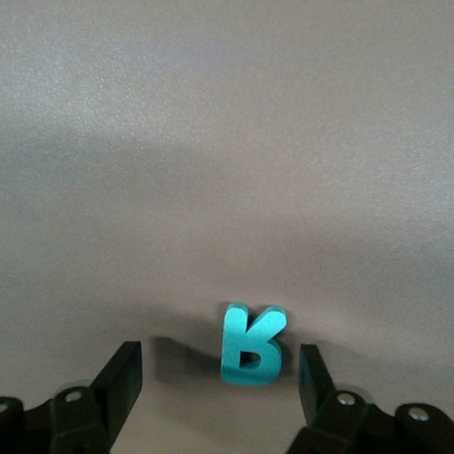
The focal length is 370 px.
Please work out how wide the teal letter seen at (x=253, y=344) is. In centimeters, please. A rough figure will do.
~2 cm
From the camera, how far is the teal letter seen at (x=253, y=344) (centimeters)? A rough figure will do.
~15 cm
